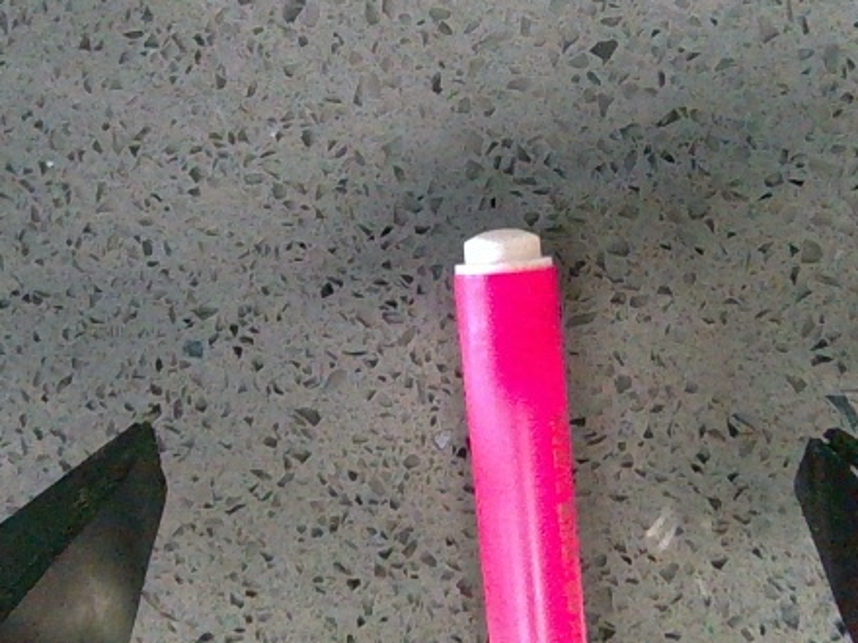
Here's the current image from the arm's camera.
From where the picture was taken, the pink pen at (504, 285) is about 111 mm away.
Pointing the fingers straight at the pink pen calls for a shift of 7 mm to the right and 13 mm up.
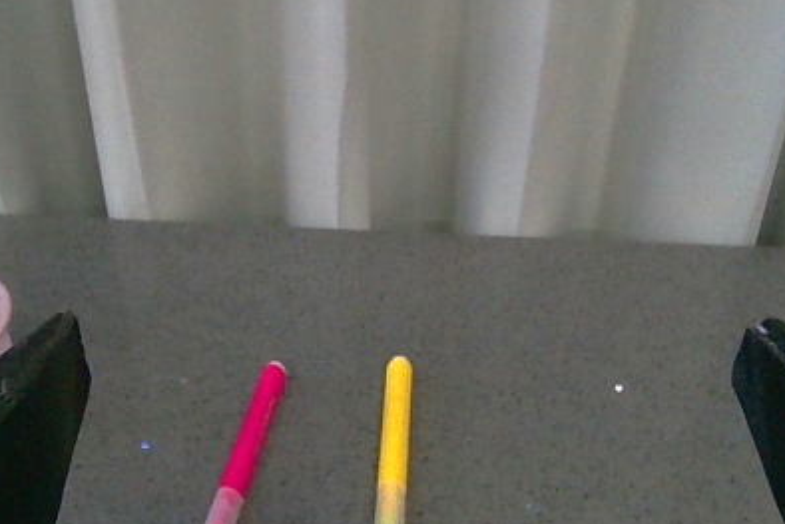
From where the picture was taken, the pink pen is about 402 mm away.
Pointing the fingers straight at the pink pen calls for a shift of 64 mm to the left and 286 mm down.
